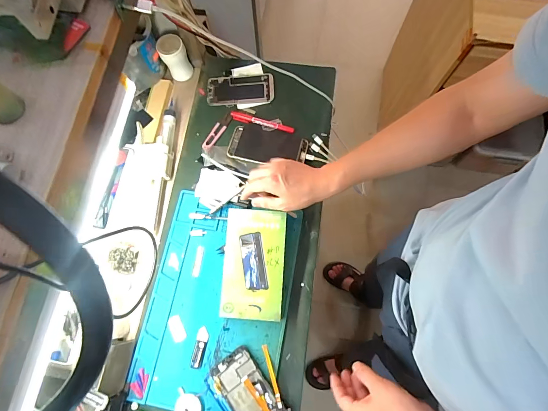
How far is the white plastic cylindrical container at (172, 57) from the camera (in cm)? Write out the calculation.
Edge pixels: (164, 34), (187, 80)
True size across the line of sight ≈ 11.1 cm
Size in pixels = √((187 − 164)² + (80 − 34)²) = 51 px
Focal length ≈ 300 px
Depth = focal length × true size ÷ size in pixels = 300 × 11.1 ÷ 51 = 65.3 cm
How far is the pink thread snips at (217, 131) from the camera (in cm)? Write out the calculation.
Edge pixels: (230, 113), (203, 149)
True size across the line of sight ≈ 9.5 cm
Size in pixels = √((230 − 203)² + (149 − 113)²) = 45 px
Depth = focal length × true size ÷ size in pixels = 300 × 9.5 ÷ 45 = 63.3 cm
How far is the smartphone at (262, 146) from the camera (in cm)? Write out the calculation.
Edge pixels: (231, 138), (305, 154)
True size across the line of sight ≈ 15.6 cm
Size in pixels = √((305 − 231)² + (154 − 138)²) = 76 px
Depth = focal length × true size ÷ size in pixels = 300 × 15.6 ÷ 76 = 61.6 cm
